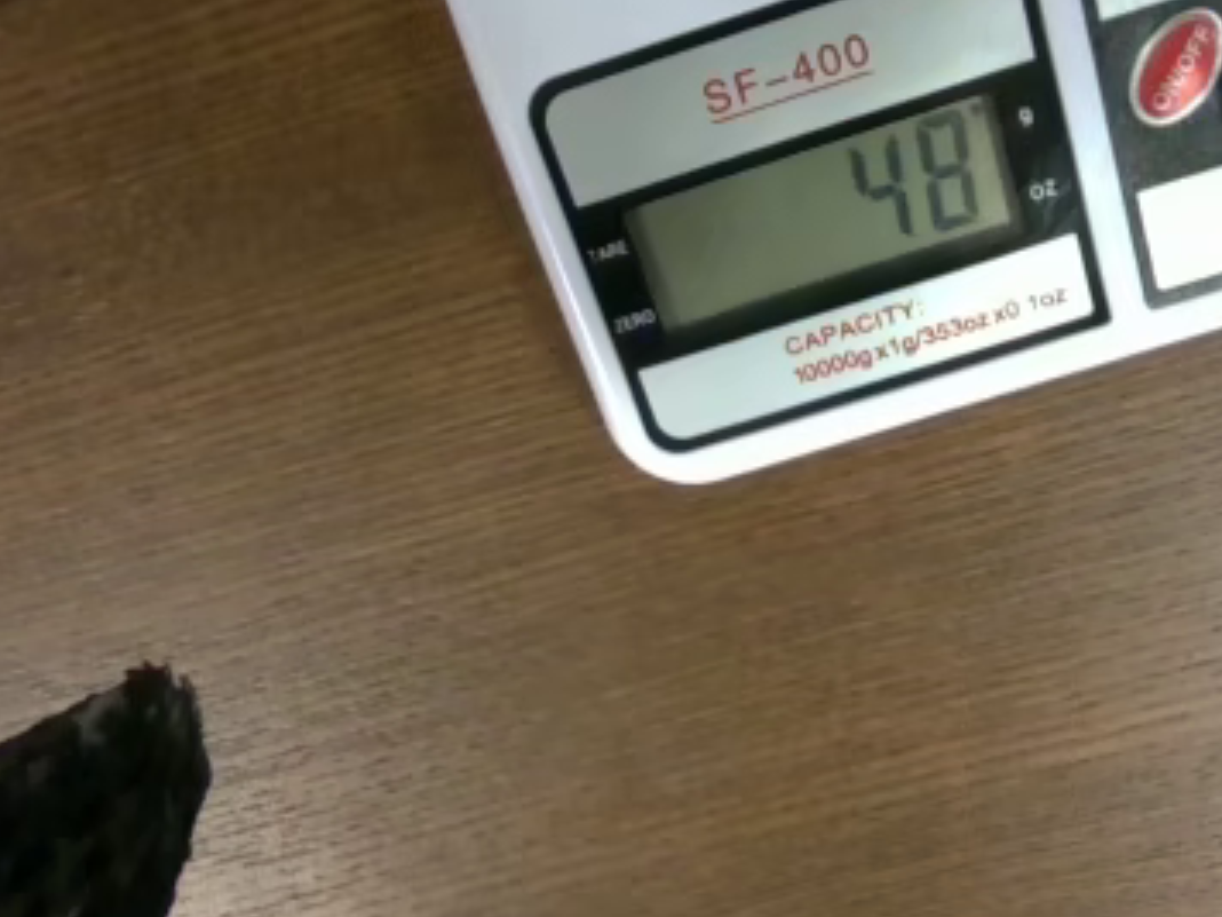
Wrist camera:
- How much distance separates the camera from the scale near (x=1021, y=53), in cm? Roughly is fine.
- about 15cm
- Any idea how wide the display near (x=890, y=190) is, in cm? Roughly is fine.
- about 2cm
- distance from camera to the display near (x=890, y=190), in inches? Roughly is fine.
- about 6in
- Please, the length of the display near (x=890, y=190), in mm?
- about 51mm
